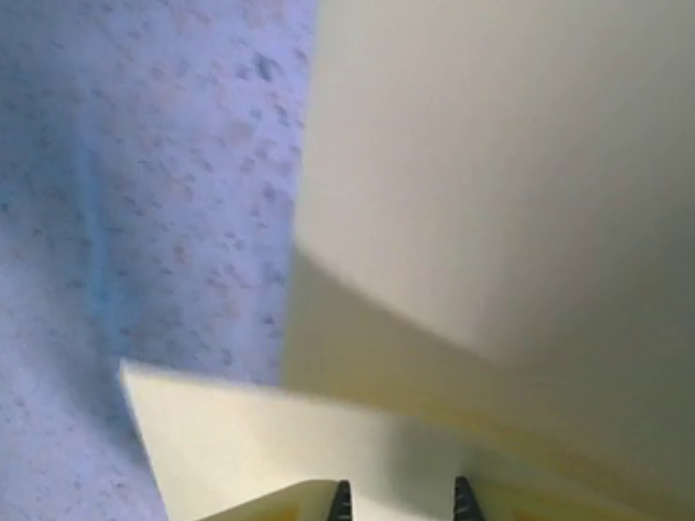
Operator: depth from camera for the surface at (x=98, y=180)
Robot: 18.5 cm
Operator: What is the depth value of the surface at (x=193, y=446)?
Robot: 17.5 cm
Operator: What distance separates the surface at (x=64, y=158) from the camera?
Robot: 19.9 cm
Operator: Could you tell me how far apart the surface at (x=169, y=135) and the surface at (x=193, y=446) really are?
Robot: 7.3 cm
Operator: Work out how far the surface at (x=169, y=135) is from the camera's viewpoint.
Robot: 15.3 cm
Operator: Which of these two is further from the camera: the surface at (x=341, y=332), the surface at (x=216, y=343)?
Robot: the surface at (x=216, y=343)
